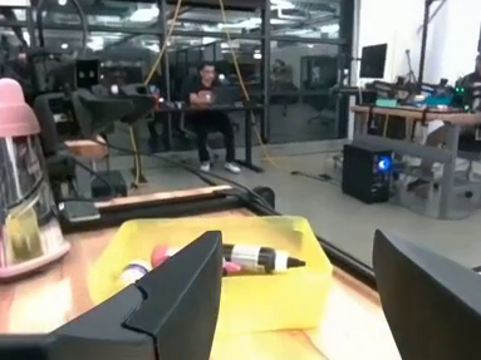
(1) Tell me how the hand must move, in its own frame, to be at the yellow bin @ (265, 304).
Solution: 1.2 cm to the left, 21.2 cm down, 25.9 cm forward
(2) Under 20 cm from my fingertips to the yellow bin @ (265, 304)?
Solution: no
